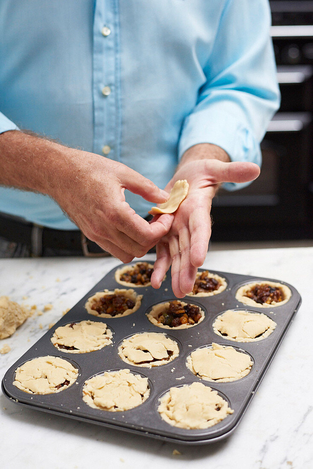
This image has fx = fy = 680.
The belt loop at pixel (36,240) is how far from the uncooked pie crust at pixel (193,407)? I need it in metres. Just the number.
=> 0.453
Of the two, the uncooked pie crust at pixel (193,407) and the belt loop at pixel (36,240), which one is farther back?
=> belt loop
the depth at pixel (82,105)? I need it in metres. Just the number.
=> 0.916
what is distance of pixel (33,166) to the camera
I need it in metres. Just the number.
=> 0.821
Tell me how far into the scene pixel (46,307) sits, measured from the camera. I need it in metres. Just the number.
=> 0.875
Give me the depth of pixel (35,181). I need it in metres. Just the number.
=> 0.833
